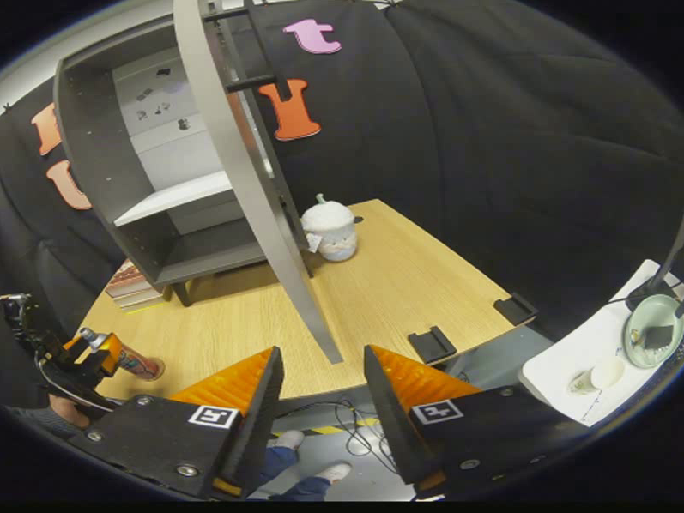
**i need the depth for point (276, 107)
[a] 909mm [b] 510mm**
[a]

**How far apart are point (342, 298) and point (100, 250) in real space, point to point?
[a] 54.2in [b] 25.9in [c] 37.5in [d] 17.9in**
[c]

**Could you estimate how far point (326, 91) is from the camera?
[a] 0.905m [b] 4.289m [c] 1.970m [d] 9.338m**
[a]

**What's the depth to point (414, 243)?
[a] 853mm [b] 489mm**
[a]

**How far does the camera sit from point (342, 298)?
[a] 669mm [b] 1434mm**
[a]

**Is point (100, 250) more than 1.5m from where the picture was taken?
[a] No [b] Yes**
[a]

